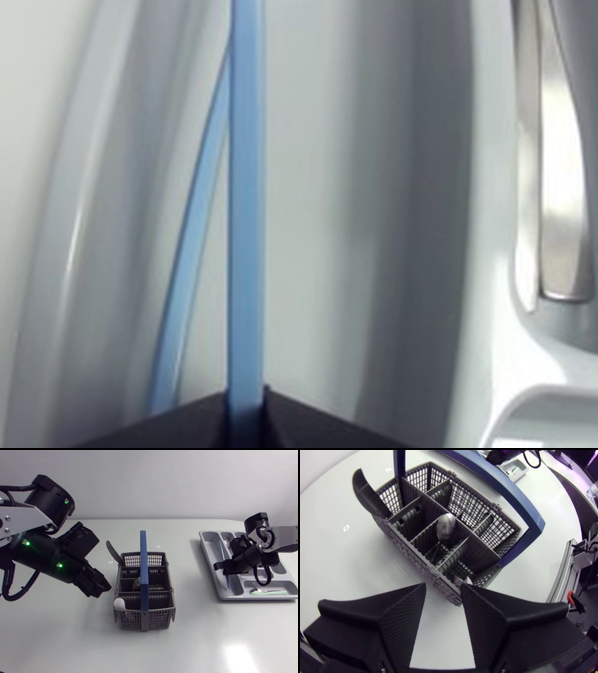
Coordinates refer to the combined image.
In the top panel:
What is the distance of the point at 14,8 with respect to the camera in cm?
18.2

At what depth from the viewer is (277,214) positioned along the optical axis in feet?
0.521

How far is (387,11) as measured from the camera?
0.601 ft

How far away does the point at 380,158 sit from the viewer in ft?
0.542

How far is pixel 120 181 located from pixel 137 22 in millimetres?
36

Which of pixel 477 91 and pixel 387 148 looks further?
pixel 387 148

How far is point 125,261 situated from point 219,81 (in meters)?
0.066

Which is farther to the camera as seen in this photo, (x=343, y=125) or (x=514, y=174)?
(x=343, y=125)

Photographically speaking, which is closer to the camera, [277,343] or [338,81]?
[277,343]

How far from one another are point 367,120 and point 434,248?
0.054m

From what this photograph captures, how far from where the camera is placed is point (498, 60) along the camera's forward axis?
0.120m

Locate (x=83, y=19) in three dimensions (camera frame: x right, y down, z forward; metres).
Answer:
(-0.071, -0.070, 0.180)

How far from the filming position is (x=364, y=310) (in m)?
0.151

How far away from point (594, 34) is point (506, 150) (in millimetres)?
98

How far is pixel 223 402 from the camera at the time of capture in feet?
0.311

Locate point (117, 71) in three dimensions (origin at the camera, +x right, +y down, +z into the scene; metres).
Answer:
(-0.038, -0.032, 0.116)

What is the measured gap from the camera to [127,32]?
0.388ft
